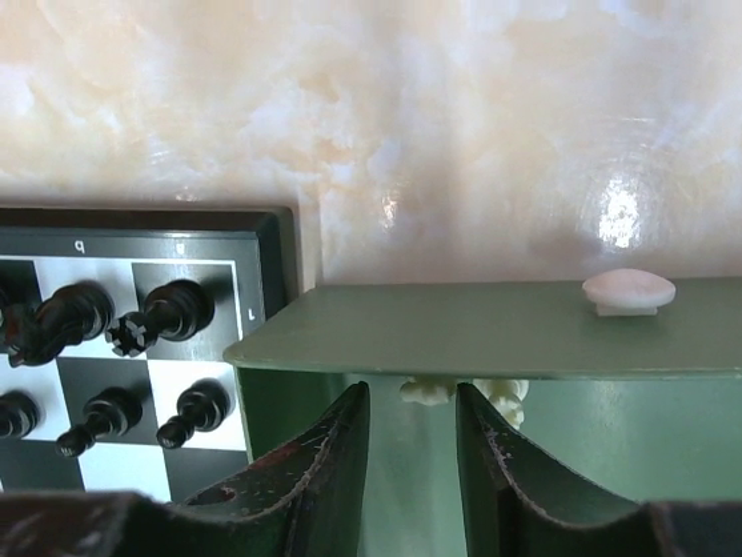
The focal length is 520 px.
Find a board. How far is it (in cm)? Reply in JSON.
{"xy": [128, 252], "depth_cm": 15.5}
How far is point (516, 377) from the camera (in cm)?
10.2
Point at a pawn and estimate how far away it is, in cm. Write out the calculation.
Location: (203, 405)
Edges: (159, 429), (227, 395)
Size in the image = √((227 - 159)² + (429 - 395)²) = 76 px
Real size ≈ 2.3 cm
Distance from the camera = focal length · real size / size in the image = 520 · 2.3 / 76 = 15.7 cm
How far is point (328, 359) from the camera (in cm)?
10.8
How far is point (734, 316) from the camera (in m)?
0.126
